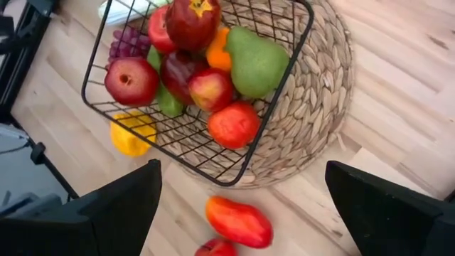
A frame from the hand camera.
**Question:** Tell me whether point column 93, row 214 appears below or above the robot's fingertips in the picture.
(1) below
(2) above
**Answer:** 1

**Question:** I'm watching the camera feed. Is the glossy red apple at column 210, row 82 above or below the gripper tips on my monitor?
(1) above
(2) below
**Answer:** 1

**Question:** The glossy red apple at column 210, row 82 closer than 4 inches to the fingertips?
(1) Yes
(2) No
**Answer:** 2

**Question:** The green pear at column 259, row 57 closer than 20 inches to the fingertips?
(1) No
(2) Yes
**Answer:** 2

